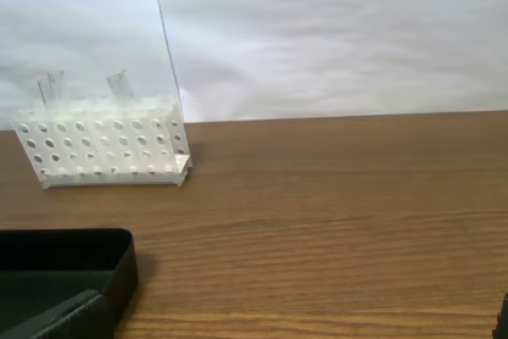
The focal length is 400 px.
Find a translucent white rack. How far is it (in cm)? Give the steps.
Pixel: (98, 140)
Endpoints: (16, 131), (183, 127)
Span in the image = sqrt((183 - 16)^2 + (131 - 127)^2) = 167 px
Physical span ≈ 18.9 cm
Distance = focal length * physical span / span in the image = 400 * 18.9 / 167 = 45.3 cm
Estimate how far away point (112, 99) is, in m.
0.47
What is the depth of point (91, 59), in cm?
58.8
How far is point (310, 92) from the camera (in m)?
0.61
